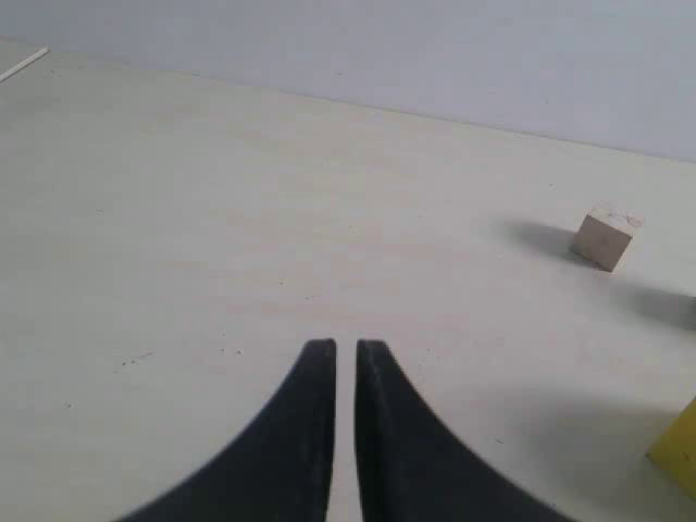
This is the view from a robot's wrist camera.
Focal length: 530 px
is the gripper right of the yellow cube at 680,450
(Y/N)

N

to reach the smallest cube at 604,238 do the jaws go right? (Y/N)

Y

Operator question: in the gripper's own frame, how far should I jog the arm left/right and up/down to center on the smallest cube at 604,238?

right: 21.5 cm, down: 8.9 cm

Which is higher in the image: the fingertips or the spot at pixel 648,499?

the fingertips

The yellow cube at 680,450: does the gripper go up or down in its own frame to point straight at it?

down

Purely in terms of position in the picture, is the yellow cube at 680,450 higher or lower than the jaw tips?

lower

